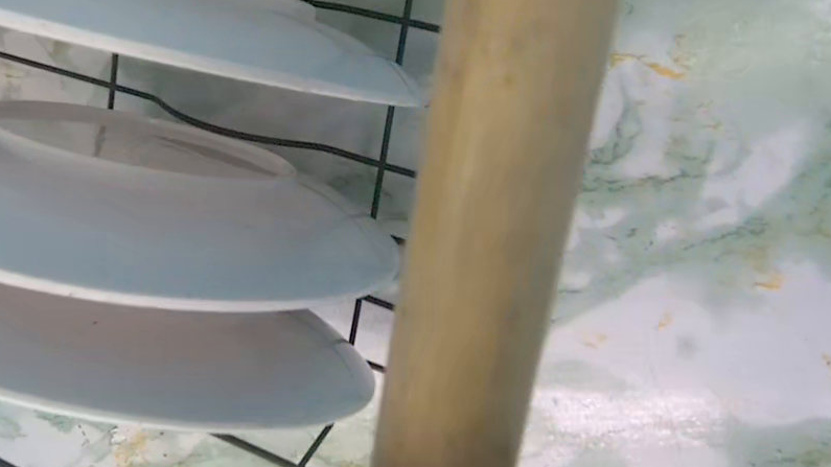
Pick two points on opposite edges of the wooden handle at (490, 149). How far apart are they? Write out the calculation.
Real size ≈ 1.8 cm
Edges: (427, 137), (581, 168)
Size in the image = √((581 − 427)² + (168 − 137)²) = 157 px
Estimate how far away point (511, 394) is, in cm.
8.5
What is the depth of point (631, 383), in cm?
27.3
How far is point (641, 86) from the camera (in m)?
0.26
